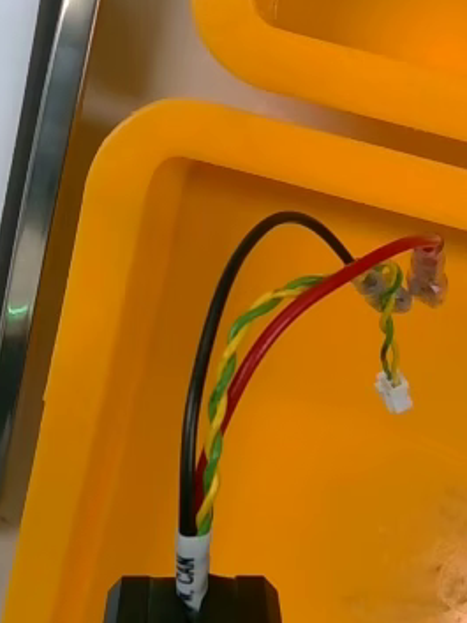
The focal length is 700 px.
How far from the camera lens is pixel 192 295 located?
0.257 m

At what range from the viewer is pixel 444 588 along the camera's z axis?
0.938 ft

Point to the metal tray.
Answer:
(51, 50)

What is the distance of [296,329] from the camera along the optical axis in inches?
10.15

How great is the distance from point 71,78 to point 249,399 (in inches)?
5.22

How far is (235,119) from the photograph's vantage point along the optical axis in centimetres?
17.4

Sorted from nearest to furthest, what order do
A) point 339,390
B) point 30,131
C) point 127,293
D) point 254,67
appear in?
point 254,67 → point 127,293 → point 30,131 → point 339,390

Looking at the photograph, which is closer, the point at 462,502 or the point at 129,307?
the point at 129,307

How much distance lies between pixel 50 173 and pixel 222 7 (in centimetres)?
8.1

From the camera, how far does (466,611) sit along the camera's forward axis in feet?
0.947

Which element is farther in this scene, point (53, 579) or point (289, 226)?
point (289, 226)

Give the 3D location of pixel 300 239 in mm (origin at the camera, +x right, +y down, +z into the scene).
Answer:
(24, -26, 249)

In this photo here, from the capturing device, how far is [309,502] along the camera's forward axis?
0.278 metres

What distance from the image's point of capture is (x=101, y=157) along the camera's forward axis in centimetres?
17.8

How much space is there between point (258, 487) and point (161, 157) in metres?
0.150

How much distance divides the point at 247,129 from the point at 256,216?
7.4 cm

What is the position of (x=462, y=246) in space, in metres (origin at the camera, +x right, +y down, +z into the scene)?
(0.080, -0.023, 0.246)

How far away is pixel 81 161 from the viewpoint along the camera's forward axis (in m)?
0.245
